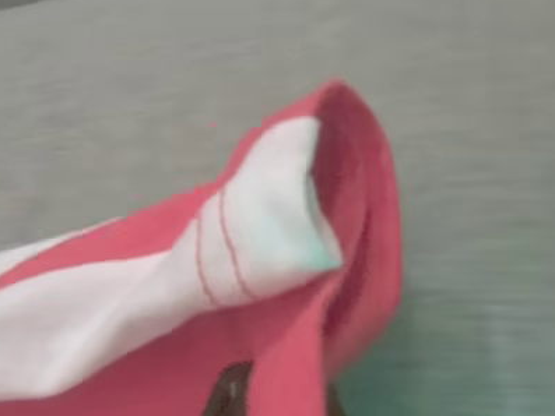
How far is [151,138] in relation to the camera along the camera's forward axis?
16.6 centimetres

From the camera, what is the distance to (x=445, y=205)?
13.5 cm

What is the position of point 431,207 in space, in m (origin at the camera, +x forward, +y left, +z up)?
(0.135, -0.030, 0.000)

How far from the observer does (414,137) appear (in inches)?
5.80

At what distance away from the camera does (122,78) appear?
0.18 m

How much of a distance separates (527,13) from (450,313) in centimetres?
7.8

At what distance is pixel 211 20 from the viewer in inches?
7.37

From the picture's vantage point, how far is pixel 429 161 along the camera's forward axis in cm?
14.2

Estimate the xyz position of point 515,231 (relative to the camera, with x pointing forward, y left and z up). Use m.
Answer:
(0.128, -0.044, -0.004)

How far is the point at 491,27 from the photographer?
0.531ft

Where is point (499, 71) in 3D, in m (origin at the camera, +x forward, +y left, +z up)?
(0.153, -0.047, 0.028)

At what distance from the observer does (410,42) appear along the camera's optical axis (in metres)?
0.16

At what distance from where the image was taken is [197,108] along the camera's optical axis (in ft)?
0.55
